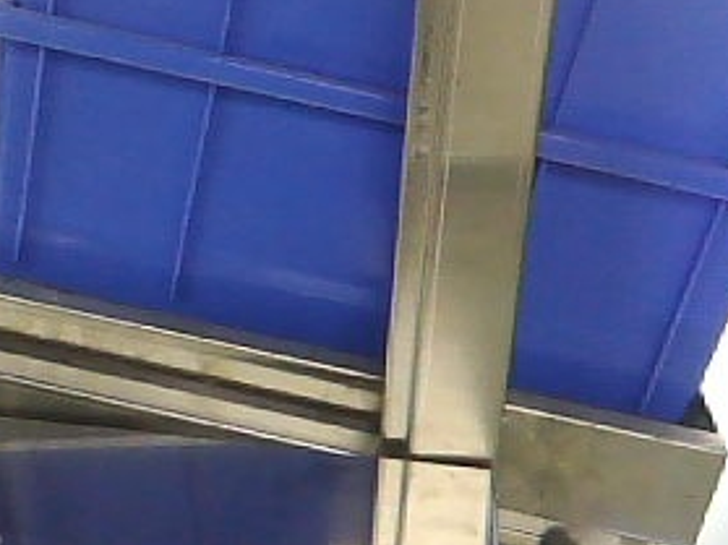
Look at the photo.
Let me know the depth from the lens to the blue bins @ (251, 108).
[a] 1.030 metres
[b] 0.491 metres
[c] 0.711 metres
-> [c] 0.711 metres
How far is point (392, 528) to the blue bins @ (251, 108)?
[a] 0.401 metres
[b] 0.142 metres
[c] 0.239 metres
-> [c] 0.239 metres
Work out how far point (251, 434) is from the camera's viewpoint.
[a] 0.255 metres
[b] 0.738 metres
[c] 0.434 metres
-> [b] 0.738 metres
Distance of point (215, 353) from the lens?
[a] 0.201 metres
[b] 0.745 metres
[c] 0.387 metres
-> [b] 0.745 metres
